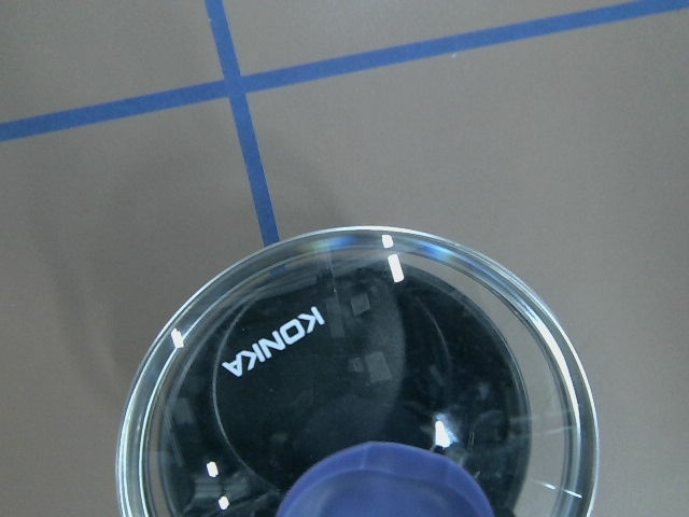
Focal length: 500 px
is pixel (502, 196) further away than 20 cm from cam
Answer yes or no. yes
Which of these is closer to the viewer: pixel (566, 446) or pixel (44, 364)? Should be pixel (566, 446).
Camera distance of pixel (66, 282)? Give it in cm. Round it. It's 30 cm away.
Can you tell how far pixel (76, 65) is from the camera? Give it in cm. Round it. I'd estimate 29 cm.
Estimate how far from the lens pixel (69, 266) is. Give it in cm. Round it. Depth: 30 cm.
